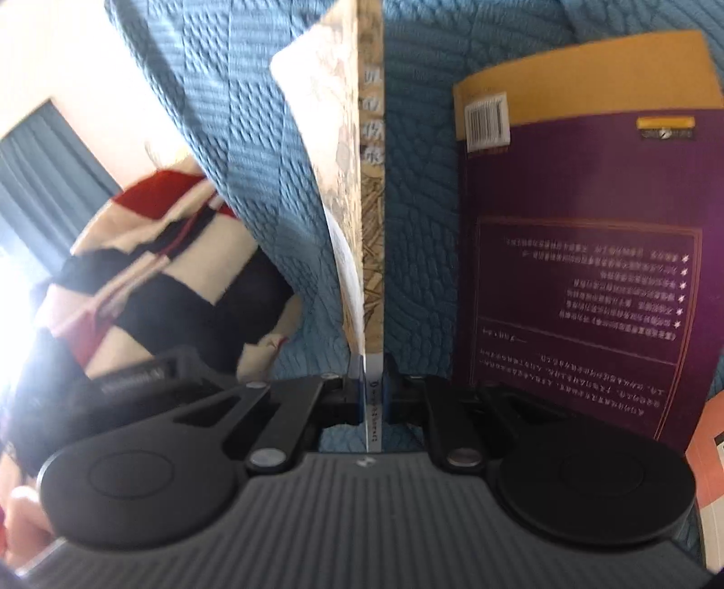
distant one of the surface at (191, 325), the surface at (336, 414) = surface at (191, 325)
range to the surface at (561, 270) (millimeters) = 133
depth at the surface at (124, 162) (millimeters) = 2001
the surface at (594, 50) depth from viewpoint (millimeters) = 91
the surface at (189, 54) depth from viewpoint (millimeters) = 201
